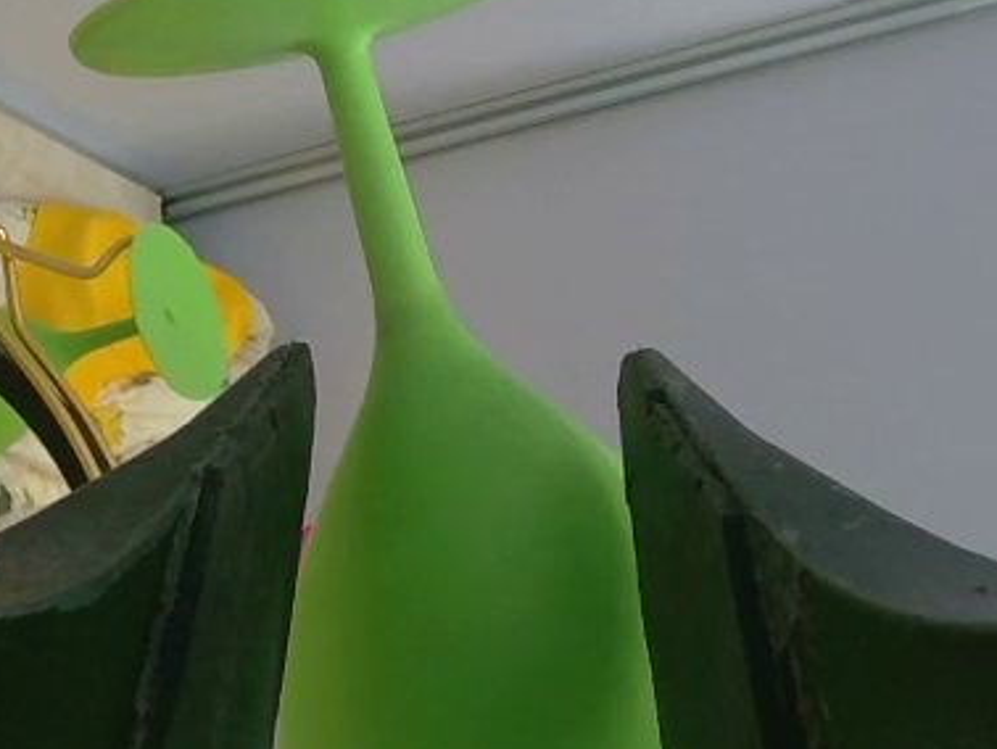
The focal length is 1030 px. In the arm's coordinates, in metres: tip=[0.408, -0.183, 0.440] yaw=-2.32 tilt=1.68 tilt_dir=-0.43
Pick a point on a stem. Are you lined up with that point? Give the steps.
Stem: at (386, 220)
Where the gripper would land, going straight down: (468, 368)
Error right in the image ≈ -0.022 m
Error up in the image ≈ 0.011 m
Image right, in the arm's axes = (cos(yaw), sin(yaw)) = (cos(-2.32), sin(-2.32)) = (-0.681, -0.732)
Image up, in the arm's axes = (-sin(yaw), cos(yaw)) = (0.732, -0.681)
Move = error right × image right + error up × image up = -0.022 × (-0.681, -0.732) + 0.011 × (0.732, -0.681) = (0.023, 0.009) m
New position = tip + move = (0.408, -0.183) + (0.023, 0.009) = (0.431, -0.174) m
Length of the move = √(0.023² + 0.009²) = 0.025 m
Lined up (within 0.02 m)? 0.025 ≥ 0.02, so no
